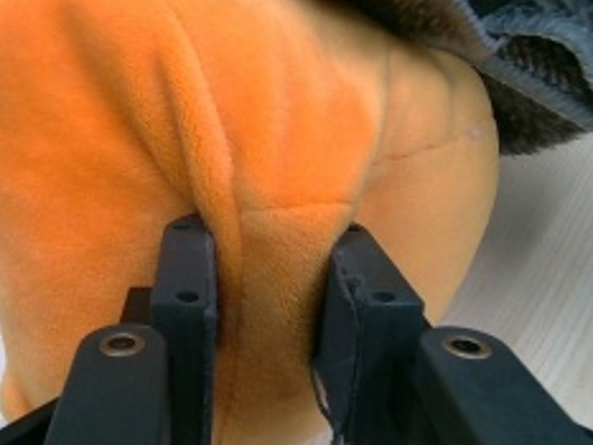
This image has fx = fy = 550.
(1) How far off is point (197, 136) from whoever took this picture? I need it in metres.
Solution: It's about 0.087 metres away.
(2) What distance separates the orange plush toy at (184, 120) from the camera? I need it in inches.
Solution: 3.4 inches.
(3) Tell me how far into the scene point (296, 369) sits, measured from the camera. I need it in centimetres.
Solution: About 9.8 centimetres.
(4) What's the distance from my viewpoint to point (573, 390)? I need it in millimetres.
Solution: That's 181 millimetres.
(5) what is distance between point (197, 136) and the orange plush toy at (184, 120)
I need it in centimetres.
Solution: Around 0.3 centimetres.
